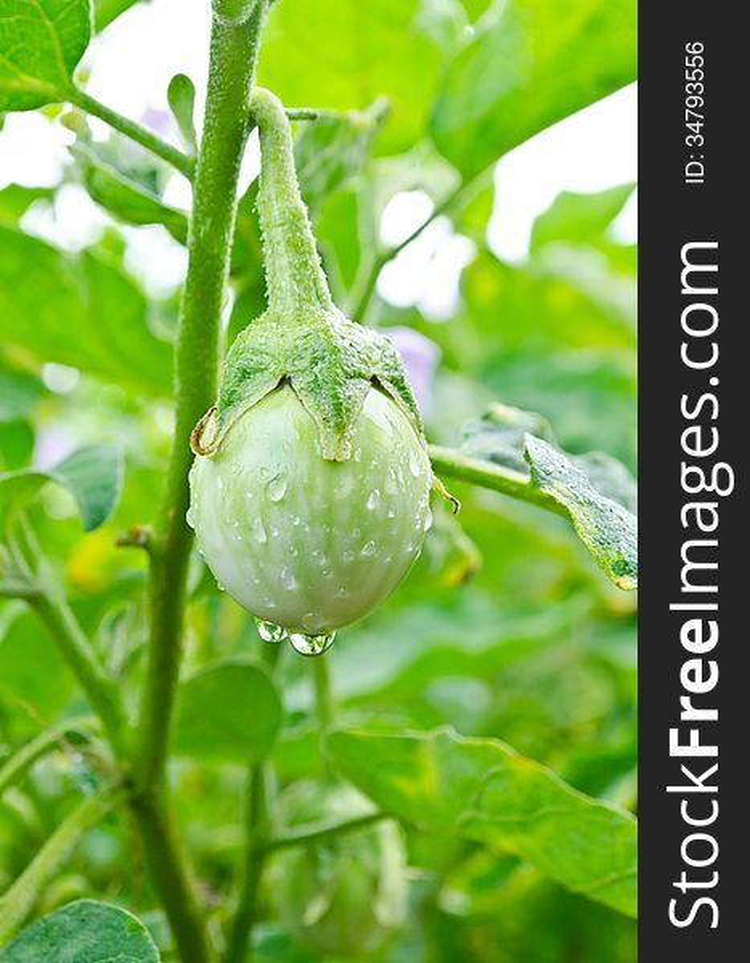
Query: How wide does the small fruit @ 339,875 measure?
(a) 1.6 cm (b) 7.1 cm (c) 0.8 cm (d) 3.4 cm
Result: (d)
Query: How wide does the fuzzy stem @ 285,217 measure?
Result: 0.8 cm
Query: Need the fuzzy stem @ 285,217's length.
(a) 4.0 cm (b) 6.1 cm (c) 1.8 cm (d) 2.7 cm
Result: (a)
Query: Please report the distance between the lens and the plant branch @ 84,665.
(a) 12.8 cm (b) 45.1 cm (c) 24.0 cm
Result: (b)
